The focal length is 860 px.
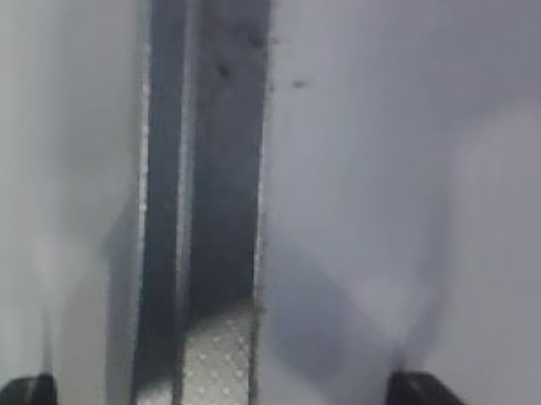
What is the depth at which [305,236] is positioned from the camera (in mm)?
125

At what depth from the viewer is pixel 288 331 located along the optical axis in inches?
5.01

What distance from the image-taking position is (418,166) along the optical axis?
125 mm

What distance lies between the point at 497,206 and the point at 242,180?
3.7 cm

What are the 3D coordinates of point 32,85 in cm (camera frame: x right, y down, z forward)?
(-3.2, -1.6, 11.6)

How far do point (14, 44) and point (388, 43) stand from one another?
5.1cm

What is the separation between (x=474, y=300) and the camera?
130 mm

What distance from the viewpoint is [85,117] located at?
11.8cm

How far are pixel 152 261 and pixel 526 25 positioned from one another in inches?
2.41

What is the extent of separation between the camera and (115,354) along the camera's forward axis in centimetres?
12.4

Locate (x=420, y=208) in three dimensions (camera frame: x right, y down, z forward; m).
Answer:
(0.021, 0.001, 0.126)

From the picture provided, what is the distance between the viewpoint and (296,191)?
0.404 feet

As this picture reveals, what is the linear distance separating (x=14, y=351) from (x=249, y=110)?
48mm

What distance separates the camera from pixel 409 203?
0.126 metres

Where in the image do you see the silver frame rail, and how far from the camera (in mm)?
(207,169), 121 mm
